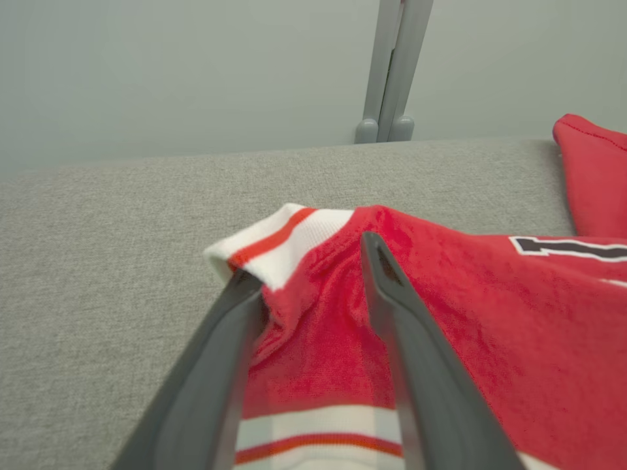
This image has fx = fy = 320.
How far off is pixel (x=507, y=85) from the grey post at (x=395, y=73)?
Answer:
about 214 millimetres
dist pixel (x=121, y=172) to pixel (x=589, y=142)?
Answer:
about 369 millimetres
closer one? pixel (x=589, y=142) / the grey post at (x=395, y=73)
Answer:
pixel (x=589, y=142)
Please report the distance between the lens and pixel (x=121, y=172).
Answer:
about 234 millimetres
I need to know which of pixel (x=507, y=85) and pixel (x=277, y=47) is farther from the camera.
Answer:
pixel (x=507, y=85)
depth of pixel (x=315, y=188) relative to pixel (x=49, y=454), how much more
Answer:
about 106 millimetres
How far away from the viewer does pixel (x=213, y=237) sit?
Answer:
about 179 millimetres
